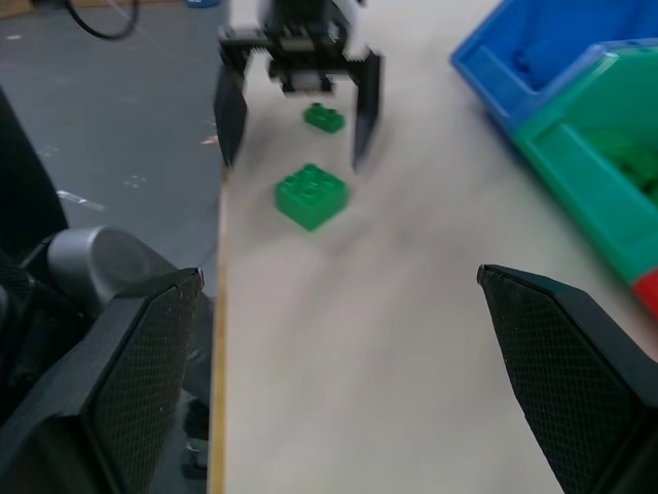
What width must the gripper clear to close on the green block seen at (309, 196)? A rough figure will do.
4 centimeters or so.
